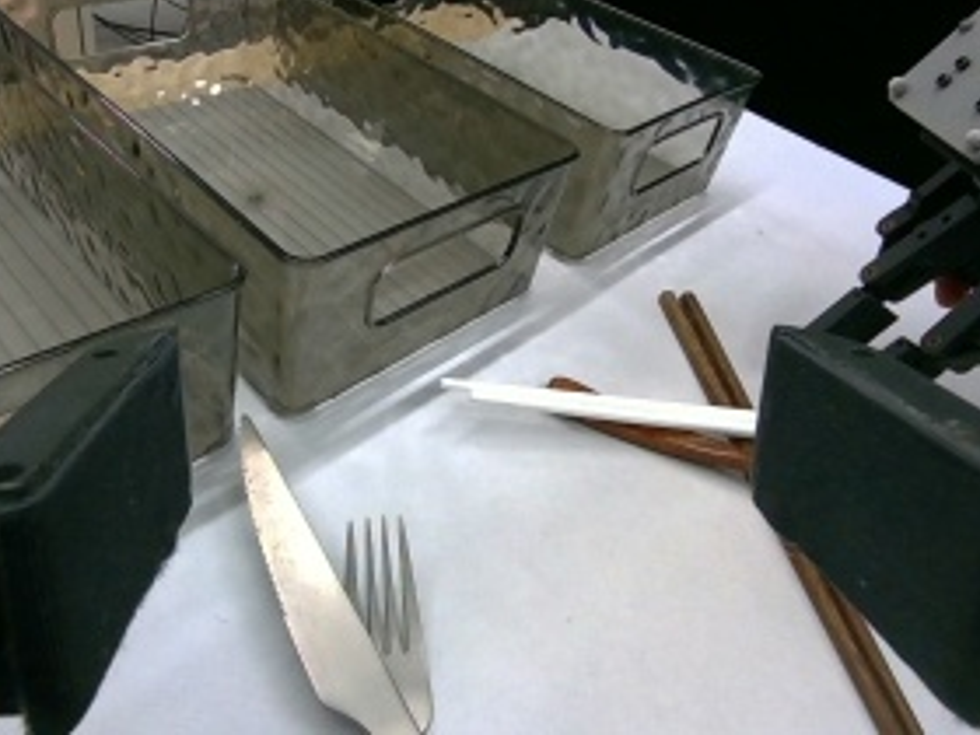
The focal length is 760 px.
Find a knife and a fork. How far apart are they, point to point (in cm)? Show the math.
Knife: at (355, 684), depth ≈ 20.7 cm
Fork: at (383, 603), depth ≈ 24.0 cm
Gap across the image ≈ 1.2 cm
Depth gap = 24.0 - 20.7 = 3.3 cm
Distance = √(gap across the image² + depth gap²) = √(1.2² + 3.3²) = 3.5 cm
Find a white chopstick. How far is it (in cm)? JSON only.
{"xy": [596, 407], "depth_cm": 30.4}
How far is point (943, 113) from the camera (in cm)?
25.4
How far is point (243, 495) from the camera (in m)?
0.261
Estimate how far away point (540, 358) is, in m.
0.337
